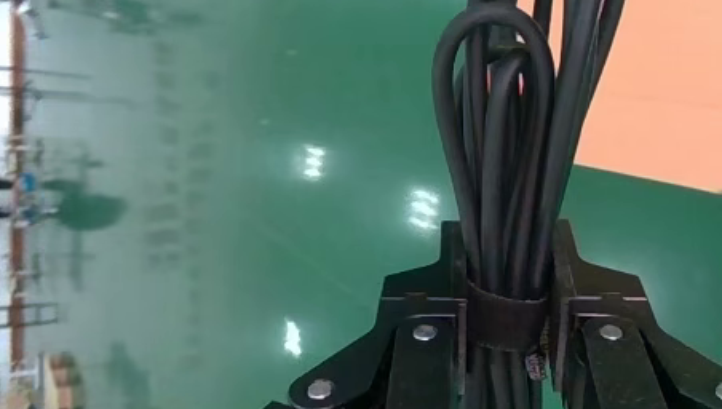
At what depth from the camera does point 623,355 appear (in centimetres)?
10.9

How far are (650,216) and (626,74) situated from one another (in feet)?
0.318

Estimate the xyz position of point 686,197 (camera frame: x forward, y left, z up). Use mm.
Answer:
(420, -208, 5)

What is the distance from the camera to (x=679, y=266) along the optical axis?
16.70 inches

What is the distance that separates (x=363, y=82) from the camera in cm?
75.0

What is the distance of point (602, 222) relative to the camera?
1.563ft

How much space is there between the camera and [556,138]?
13.3 centimetres

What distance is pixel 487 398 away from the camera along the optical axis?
146 millimetres

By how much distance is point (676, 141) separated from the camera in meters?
0.410

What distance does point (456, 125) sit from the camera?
143mm

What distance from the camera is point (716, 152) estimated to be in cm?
38.5

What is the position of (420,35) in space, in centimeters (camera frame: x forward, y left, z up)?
(65.9, -5.8, 15.8)

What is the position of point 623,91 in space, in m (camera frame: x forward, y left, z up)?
(0.451, -0.177, 0.076)

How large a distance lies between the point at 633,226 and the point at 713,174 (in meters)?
0.082
